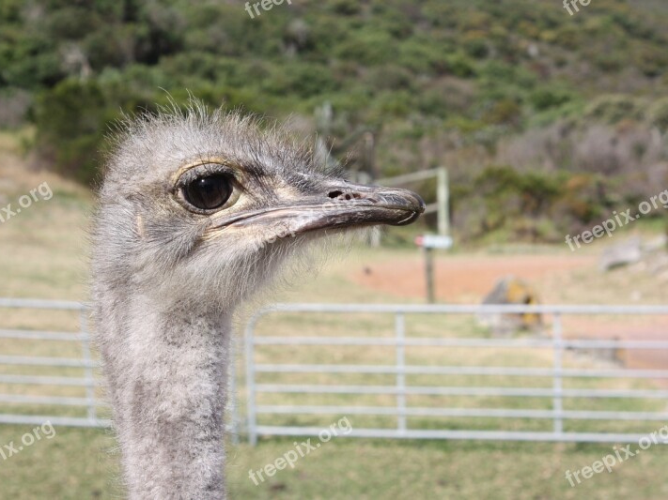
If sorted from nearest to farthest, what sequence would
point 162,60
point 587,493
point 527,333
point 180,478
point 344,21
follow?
point 180,478, point 587,493, point 527,333, point 162,60, point 344,21

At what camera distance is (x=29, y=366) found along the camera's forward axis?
7.49 metres

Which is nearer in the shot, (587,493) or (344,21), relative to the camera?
(587,493)

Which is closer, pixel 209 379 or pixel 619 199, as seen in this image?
pixel 209 379

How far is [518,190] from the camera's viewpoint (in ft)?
76.2

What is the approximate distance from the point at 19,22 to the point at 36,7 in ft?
3.24

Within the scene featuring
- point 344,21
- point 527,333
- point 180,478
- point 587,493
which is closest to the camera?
point 180,478

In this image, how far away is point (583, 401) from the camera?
6.81 metres

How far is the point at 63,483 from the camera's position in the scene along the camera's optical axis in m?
4.83

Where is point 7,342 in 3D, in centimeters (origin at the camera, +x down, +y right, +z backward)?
(90, -317, -815)

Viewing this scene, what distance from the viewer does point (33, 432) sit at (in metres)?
5.56

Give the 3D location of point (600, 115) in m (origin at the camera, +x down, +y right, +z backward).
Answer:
(-5.32, 10.55, -33.62)

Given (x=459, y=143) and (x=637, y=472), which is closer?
(x=637, y=472)

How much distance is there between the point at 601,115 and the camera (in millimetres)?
33525

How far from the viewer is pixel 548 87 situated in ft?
142

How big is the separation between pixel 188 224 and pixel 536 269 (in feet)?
48.2

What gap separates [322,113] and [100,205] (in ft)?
79.1

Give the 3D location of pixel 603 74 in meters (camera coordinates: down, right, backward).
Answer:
(-9.88, 15.17, -47.81)

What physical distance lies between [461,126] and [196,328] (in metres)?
32.6

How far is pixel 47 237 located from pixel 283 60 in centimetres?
2888

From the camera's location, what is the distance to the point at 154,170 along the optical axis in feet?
5.09

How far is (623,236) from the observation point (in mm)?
20003

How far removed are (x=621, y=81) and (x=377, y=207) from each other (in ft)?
156
